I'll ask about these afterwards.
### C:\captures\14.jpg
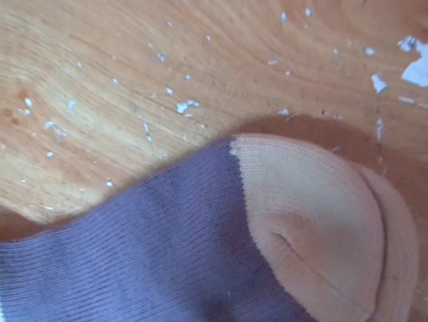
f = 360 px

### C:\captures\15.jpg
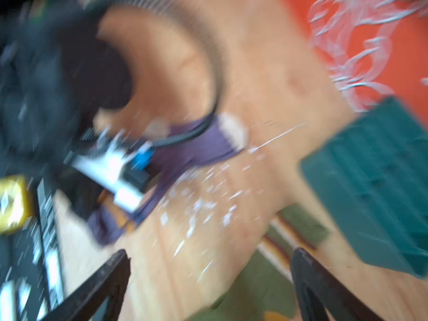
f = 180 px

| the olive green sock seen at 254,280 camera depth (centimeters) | 28.1 |
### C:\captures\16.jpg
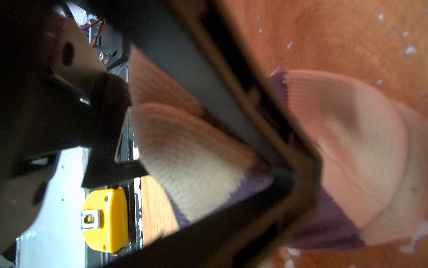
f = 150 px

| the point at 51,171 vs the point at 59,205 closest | point at 51,171 |
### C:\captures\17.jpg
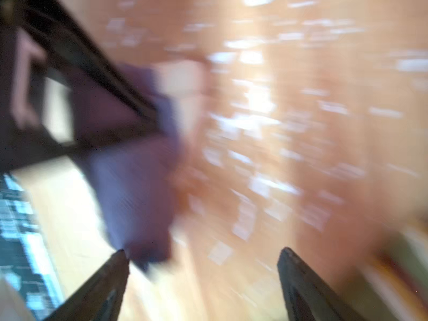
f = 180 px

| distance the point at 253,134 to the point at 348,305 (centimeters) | 11.2 |
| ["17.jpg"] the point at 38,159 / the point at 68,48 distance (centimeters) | 4.8 |
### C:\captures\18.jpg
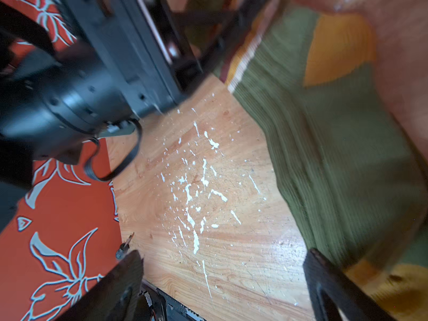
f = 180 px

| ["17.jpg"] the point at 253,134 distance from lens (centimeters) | 15.4 |
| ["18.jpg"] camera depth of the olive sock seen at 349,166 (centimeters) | 11.2 |
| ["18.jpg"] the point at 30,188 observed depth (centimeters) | 13.9 |
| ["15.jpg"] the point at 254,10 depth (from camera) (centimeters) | 55.4 |
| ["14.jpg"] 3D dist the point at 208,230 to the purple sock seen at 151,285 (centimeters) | 3.0 |
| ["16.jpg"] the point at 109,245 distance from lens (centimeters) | 14.7 |
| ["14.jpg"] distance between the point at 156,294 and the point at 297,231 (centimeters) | 5.6 |
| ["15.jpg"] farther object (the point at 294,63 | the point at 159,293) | point at 294,63 |
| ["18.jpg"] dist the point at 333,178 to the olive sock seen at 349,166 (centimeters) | 1.2 |
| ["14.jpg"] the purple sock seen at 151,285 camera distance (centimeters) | 12.8 |
